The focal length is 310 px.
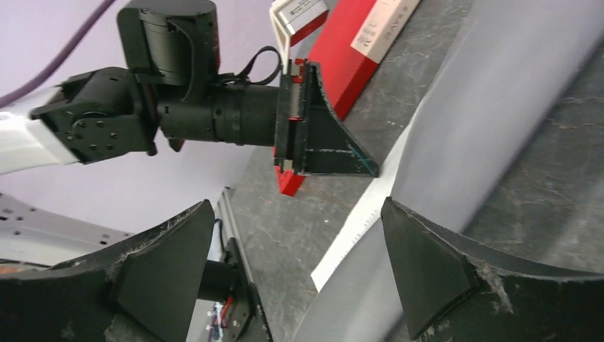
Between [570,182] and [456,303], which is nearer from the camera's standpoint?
[456,303]

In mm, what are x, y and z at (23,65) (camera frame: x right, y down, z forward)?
(-512, -196, 564)

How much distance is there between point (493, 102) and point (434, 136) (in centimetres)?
4.3

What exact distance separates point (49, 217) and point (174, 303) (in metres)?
0.387

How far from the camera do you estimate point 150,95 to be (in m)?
0.255

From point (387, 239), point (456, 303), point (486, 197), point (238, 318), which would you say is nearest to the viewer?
point (456, 303)

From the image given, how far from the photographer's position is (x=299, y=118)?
0.264 metres

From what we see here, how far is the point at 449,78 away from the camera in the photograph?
0.747ft

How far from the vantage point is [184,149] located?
2.366ft

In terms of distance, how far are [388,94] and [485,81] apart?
13.0 centimetres

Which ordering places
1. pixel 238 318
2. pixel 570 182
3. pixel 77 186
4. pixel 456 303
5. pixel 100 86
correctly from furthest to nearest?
pixel 77 186
pixel 238 318
pixel 100 86
pixel 570 182
pixel 456 303

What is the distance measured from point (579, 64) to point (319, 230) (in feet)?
0.875

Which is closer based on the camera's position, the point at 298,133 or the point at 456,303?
the point at 456,303

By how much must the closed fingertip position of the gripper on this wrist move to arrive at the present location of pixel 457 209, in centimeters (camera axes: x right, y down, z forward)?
(11.1, 1.0, 6.4)

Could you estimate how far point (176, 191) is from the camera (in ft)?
2.468

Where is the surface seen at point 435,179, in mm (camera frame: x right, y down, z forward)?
(99, 6, 225)

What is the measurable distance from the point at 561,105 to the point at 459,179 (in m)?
0.072

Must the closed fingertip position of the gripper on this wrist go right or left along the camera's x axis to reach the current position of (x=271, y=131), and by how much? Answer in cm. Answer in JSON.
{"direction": "left", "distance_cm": 2.4}

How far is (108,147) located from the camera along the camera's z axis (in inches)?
10.37

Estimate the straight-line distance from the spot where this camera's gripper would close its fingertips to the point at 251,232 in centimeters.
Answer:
41.4

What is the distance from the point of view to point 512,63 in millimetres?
200

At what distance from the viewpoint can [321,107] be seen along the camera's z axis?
0.274 meters

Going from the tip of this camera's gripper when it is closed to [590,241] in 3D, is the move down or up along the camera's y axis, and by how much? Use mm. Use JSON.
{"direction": "down", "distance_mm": 18}

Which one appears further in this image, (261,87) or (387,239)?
(261,87)

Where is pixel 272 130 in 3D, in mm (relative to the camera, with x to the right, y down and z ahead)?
(-24, -37, 269)

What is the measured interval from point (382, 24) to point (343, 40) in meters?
0.090

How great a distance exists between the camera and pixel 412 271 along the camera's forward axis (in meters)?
0.110
